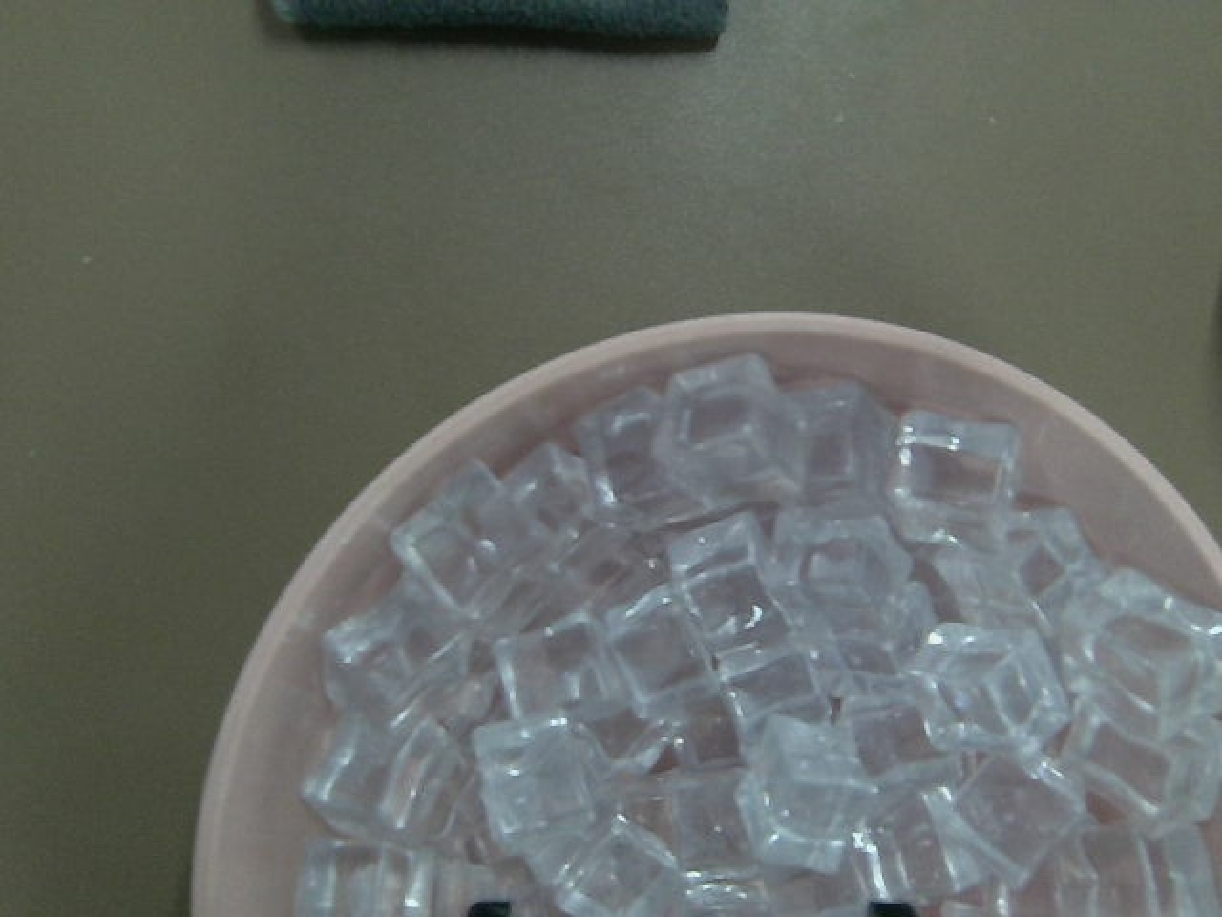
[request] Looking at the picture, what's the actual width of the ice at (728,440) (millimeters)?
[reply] Around 30 mm across.
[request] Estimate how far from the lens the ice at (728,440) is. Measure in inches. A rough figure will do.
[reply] The camera is 7 in from the ice at (728,440).
